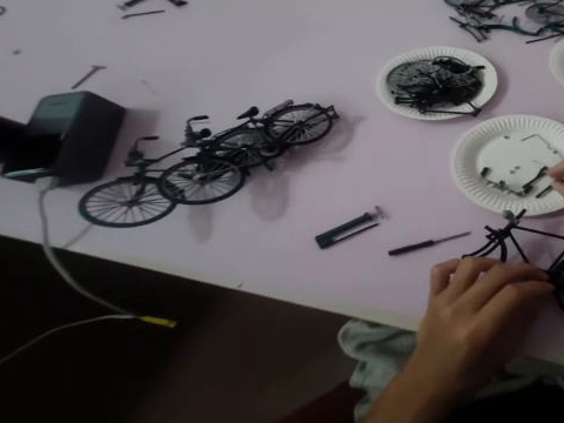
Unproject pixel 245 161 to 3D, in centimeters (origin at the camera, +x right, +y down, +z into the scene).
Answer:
(-4.0, -7.2, 47.3)

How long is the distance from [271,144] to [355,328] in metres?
0.326

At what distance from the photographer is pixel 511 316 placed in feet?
0.838

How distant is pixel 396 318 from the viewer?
14.24 inches

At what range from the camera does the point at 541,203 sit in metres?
0.312

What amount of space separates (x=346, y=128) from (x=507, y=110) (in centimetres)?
19.6

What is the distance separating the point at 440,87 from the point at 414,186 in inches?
6.34

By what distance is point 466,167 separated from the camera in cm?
36.3

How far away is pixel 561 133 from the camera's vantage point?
320 mm

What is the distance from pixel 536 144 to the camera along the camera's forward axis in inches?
13.15

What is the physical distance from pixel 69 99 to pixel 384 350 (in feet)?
1.784

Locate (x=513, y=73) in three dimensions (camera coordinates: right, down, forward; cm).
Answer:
(25.2, -21.1, 36.8)

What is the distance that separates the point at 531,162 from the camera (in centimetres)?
33.2

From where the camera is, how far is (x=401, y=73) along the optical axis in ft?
1.410

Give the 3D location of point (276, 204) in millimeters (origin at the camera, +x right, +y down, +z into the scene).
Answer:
(-6, -9, 462)

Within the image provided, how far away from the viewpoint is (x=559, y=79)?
0.339 m

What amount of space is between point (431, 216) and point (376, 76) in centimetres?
24.9
